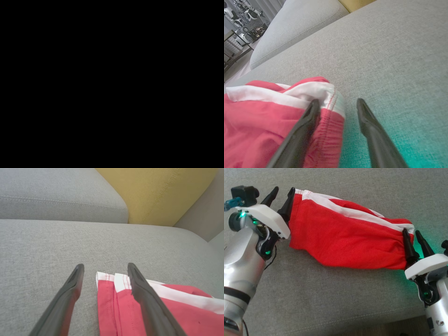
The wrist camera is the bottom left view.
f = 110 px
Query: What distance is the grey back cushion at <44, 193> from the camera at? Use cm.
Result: 33.0
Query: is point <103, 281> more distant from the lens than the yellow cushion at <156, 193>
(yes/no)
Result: No
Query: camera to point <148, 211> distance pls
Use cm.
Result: 54.5
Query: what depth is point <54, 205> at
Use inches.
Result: 13.5
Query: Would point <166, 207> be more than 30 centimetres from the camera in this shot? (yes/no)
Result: Yes
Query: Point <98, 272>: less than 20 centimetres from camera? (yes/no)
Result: Yes
